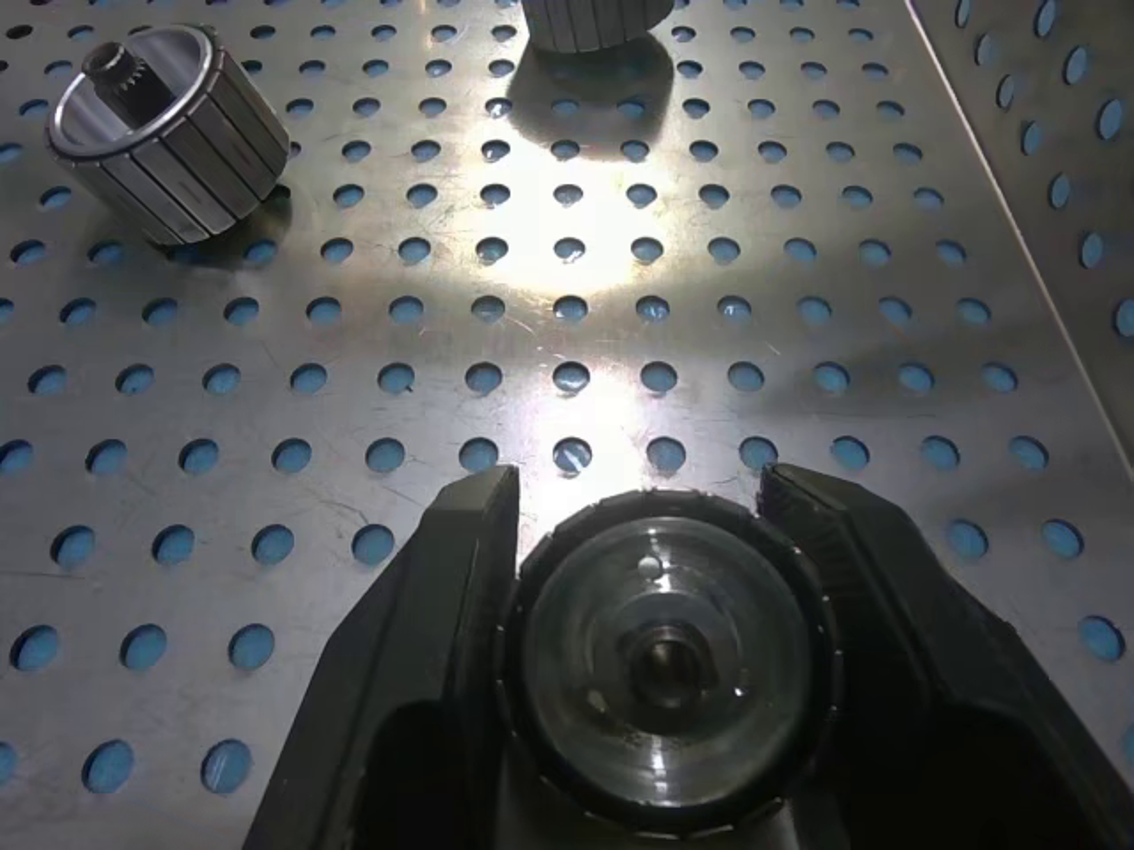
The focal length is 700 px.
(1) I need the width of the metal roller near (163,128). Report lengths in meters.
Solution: It measures about 0.034 m.
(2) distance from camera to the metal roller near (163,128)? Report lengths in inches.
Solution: It's 4.5 in away.
